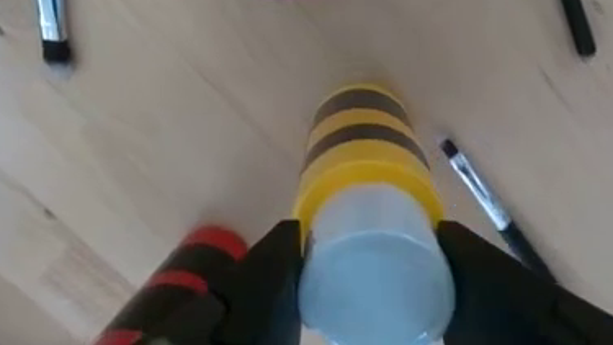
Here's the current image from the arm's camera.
hey which is further back, the spot at pixel column 448, row 200 or the yellow-and-black striped bottle near column 365, row 167
Use a full sentence.
Answer: In terms of distance to the camera, between the spot at pixel column 448, row 200 and the yellow-and-black striped bottle near column 365, row 167 the larger belongs to the spot at pixel column 448, row 200.
How far is the spot at pixel column 360, row 26 from me, looking through this camera? Use a full sentence.
Answer: Looking through the camera, the spot at pixel column 360, row 26 is about 17.0 centimetres away.
How far off is the spot at pixel column 87, row 115 from whoever took this picture? Use a full sentence.
Answer: By my estimate, the spot at pixel column 87, row 115 is 20.4 centimetres from the camera.
Estimate depth: the spot at pixel column 46, row 262. Use a full sentence.
Answer: The distance from the camera to the spot at pixel column 46, row 262 is 23.7 centimetres.
Estimate the distance from the camera to the spot at pixel column 79, row 116. Use a full sentence.
Answer: The spot at pixel column 79, row 116 sits 20.5 centimetres from the camera.
